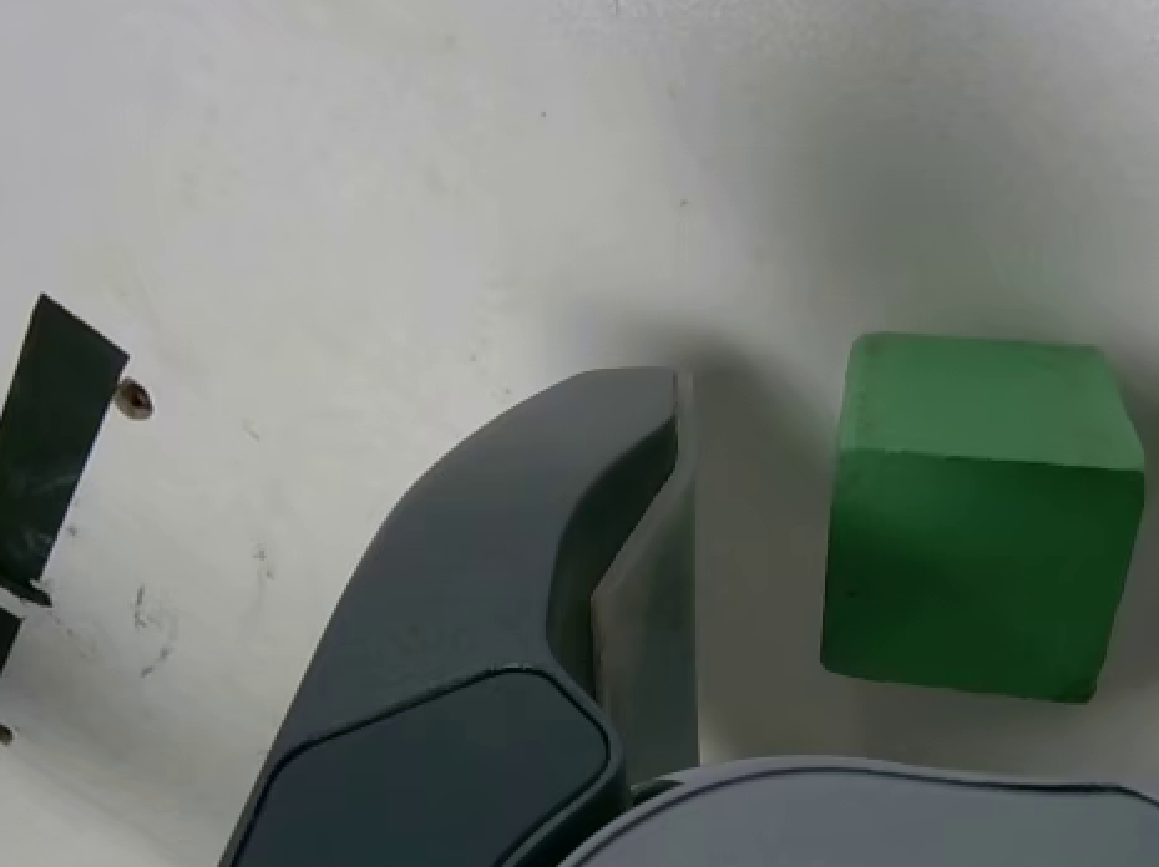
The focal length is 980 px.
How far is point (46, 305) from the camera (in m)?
0.189
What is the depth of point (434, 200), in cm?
16.1
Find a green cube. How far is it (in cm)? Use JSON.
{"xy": [990, 457], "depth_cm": 12.0}
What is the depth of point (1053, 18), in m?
0.129
